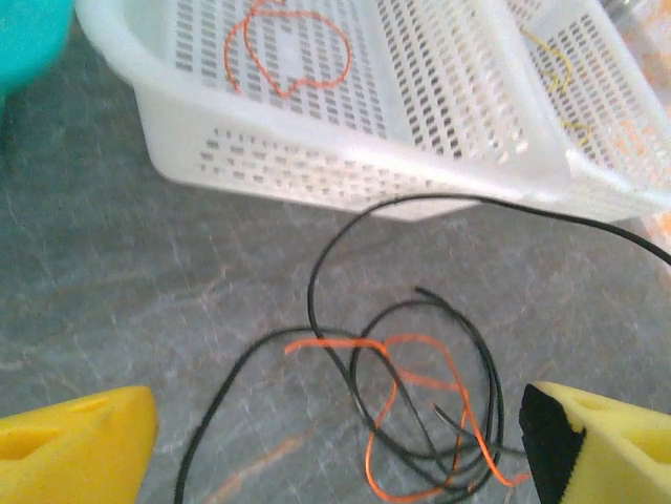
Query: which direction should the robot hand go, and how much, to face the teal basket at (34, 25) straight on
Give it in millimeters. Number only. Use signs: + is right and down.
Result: -78, -79
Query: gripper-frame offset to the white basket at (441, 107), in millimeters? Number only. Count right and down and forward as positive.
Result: 82, -34, 272
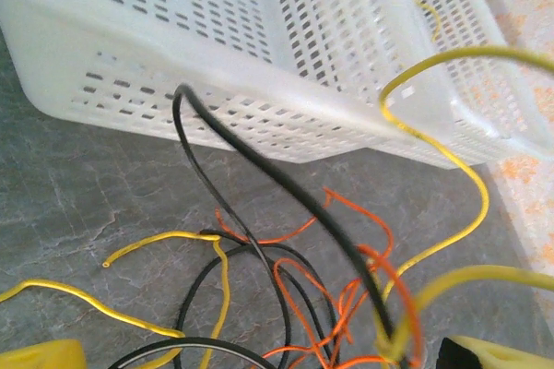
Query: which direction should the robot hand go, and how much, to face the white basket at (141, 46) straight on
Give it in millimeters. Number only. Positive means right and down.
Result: -34, -72
